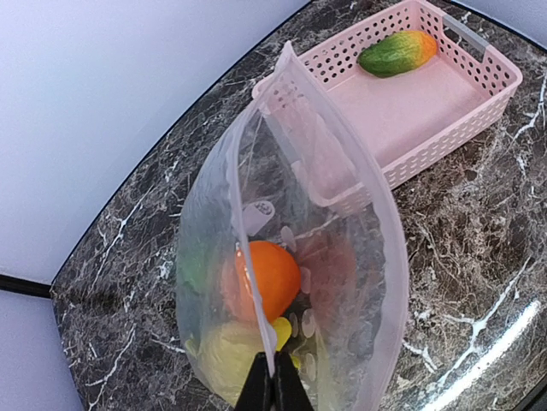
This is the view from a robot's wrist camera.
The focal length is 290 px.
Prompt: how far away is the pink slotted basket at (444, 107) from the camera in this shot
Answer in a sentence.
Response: The camera sees the pink slotted basket at (444, 107) at a depth of 33.2 centimetres.

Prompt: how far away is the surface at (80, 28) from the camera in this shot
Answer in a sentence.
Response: The camera sees the surface at (80, 28) at a depth of 35.7 centimetres.

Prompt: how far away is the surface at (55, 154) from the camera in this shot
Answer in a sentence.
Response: The camera sees the surface at (55, 154) at a depth of 47.2 centimetres.

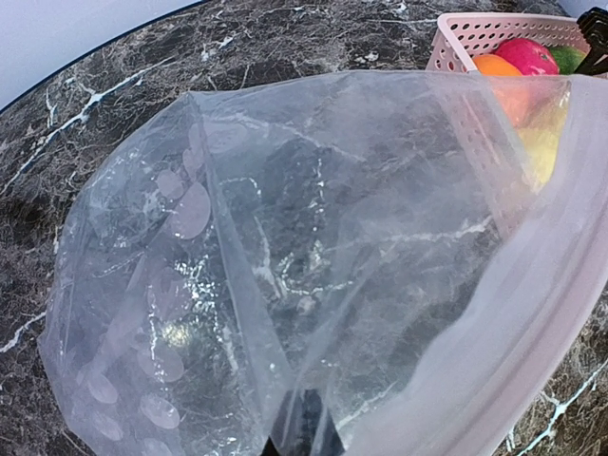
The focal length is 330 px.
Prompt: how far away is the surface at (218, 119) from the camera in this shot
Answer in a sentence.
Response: The camera sees the surface at (218, 119) at a depth of 28.7 centimetres.

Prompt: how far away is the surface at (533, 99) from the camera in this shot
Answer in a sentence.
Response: The camera sees the surface at (533, 99) at a depth of 25.0 centimetres.

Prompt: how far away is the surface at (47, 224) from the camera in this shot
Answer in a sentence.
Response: The camera sees the surface at (47, 224) at a depth of 27.0 centimetres.

